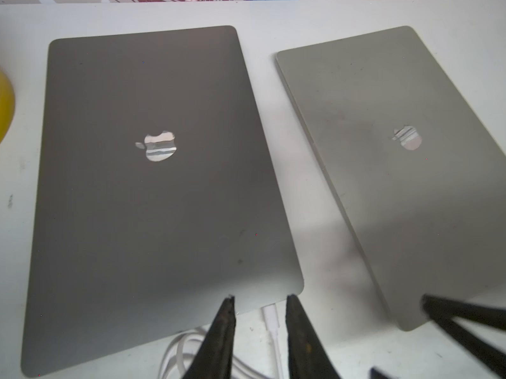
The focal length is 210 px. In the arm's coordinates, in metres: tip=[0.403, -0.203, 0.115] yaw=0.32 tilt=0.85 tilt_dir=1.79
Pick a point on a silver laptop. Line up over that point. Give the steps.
Silver laptop: pixel (451, 225)
Spot straight below the gripper: (246, 291)
Gap right in the image: about 0.201 m
Gap up in the image: about 0.053 m
Image right, in the arm's axes = (cos(yaw), sin(yaw)) = (cos(0.32), sin(0.32)) = (0.949, 0.315)
Image up, in the arm's axes = (-sin(yaw), cos(yaw)) = (-0.315, 0.949)
Move = gap right * image right + gap up * image up = 0.201 * (0.949, 0.315) + 0.053 * (-0.315, 0.949) = (0.174, 0.114) m
Target = tip + move = (0.403, -0.203) + (0.174, 0.114) = (0.577, -0.089) m
Distance to move = sqrt(0.174^2 + 0.114^2) = 0.208 m
Already lined up (within 0.02 m)? 0.208 >= 0.02, so no
